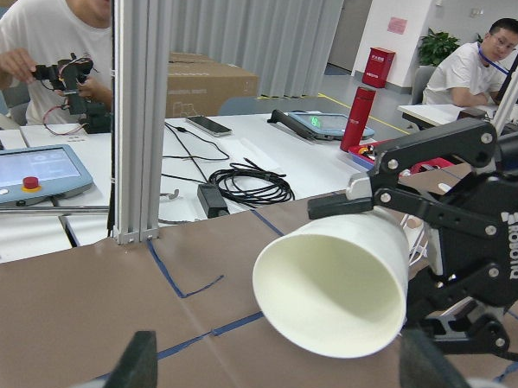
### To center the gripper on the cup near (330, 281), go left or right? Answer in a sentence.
To bring the tool in line with the cup near (330, 281), nudge it right.

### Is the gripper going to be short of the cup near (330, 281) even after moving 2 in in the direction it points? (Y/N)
Y

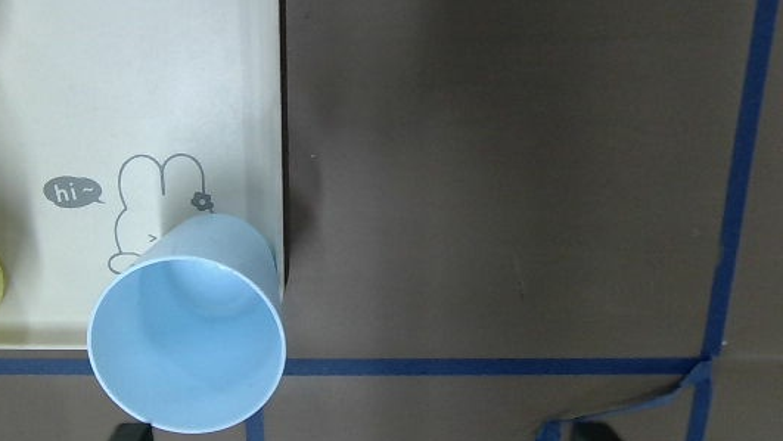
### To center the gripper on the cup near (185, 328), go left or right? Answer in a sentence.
To bring the tool in line with the cup near (185, 328), nudge it left.

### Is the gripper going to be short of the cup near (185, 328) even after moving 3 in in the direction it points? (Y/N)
Y

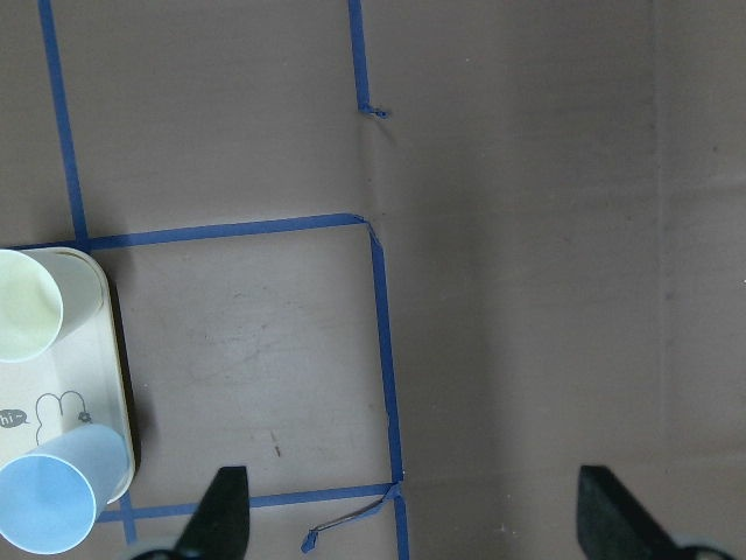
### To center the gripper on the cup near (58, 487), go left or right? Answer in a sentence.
To bring the tool in line with the cup near (58, 487), nudge it left.

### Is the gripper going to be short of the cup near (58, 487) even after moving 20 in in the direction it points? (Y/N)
N

